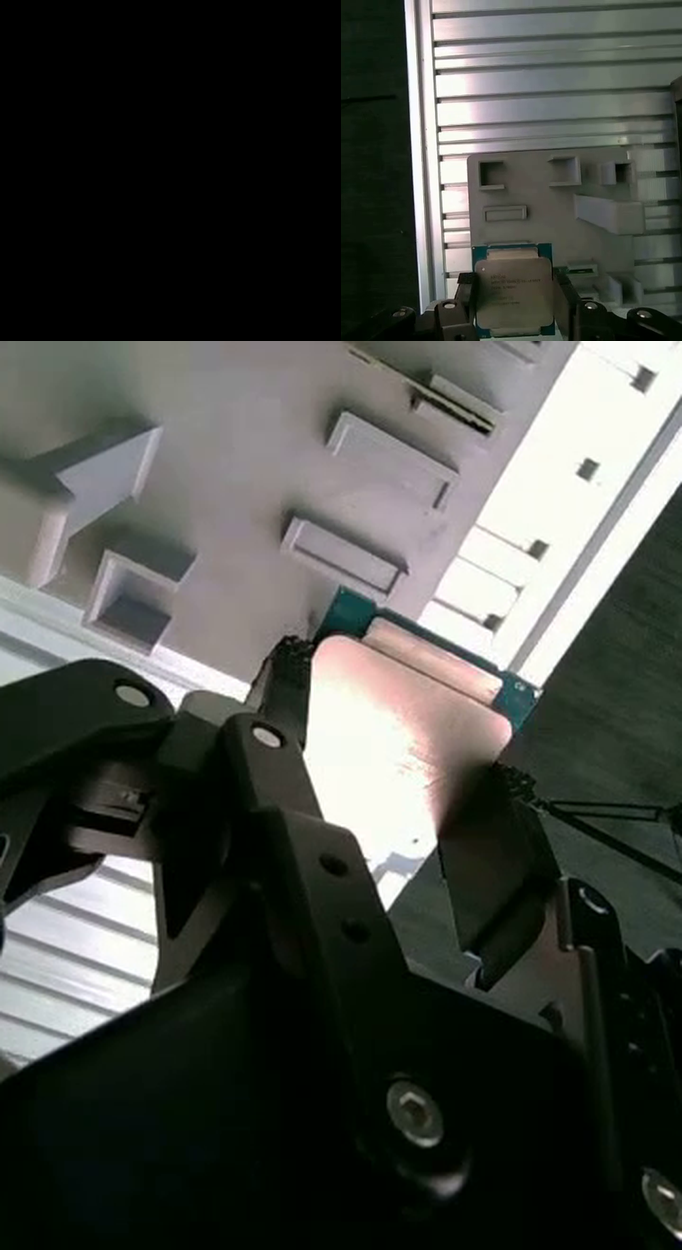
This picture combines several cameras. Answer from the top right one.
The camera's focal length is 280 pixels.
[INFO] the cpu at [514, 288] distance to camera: 153 mm
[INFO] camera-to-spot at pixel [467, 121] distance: 386 mm
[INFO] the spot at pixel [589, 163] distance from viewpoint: 388 mm
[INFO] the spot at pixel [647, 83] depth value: 403 mm
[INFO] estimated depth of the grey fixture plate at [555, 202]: 383 mm
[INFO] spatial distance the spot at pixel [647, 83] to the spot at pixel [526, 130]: 183 mm
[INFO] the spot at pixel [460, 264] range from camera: 377 mm
